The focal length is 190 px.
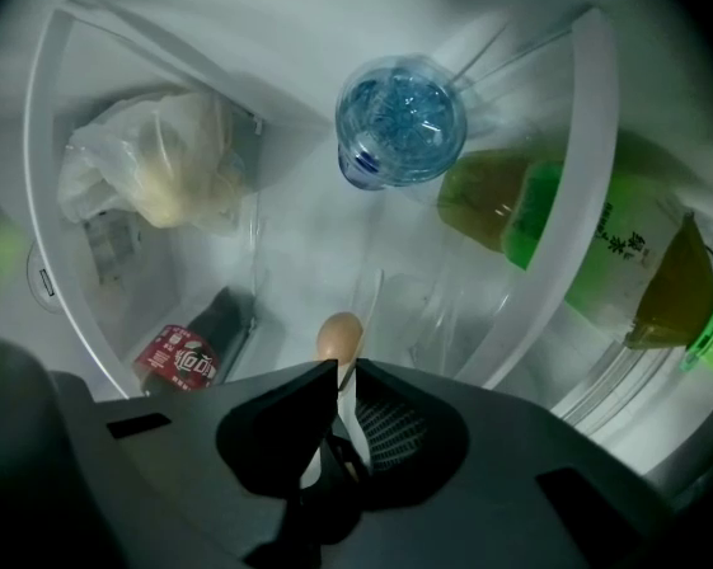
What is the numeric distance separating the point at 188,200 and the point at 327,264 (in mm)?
240

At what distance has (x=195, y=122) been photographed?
98 millimetres

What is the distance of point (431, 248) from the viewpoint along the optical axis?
1.087ft

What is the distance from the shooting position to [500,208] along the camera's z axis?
131 mm

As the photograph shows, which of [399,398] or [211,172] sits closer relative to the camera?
[399,398]

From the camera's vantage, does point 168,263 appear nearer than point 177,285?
Yes

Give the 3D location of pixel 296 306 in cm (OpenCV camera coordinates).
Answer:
(-12.3, 4.7, 38.4)

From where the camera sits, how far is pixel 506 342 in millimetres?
379

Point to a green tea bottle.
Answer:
(617, 255)

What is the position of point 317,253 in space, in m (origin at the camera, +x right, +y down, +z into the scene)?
(-0.070, -0.055, 0.332)

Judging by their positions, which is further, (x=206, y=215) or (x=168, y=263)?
(x=168, y=263)

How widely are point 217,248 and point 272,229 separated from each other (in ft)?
0.385

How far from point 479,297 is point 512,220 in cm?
30.5

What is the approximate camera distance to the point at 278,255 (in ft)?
1.078

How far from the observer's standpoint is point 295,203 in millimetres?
286

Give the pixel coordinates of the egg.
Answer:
(339,334)

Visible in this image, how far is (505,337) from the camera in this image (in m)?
0.385

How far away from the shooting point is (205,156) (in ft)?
0.416

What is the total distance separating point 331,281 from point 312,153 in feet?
0.735
